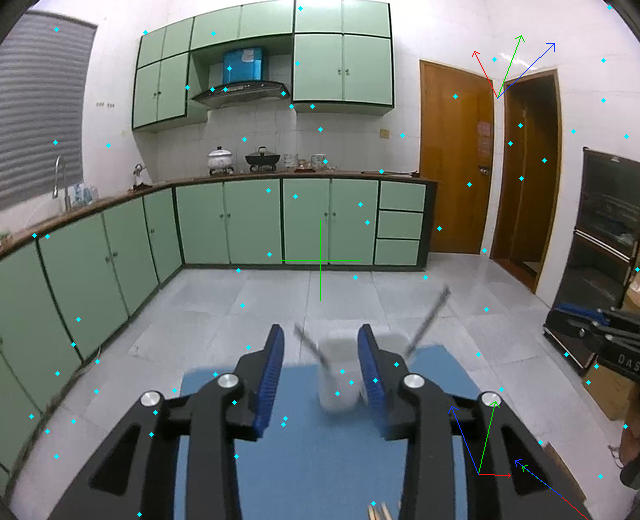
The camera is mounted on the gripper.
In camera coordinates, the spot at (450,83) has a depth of 7 feet.
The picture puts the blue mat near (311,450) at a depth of 1 foot.
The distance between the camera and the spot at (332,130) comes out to 7 feet.
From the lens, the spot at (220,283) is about 6 feet away.
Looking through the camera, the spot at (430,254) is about 9 feet away.
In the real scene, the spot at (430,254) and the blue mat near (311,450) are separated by 8 feet, point to point.
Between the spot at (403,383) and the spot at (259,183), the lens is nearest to the spot at (403,383).
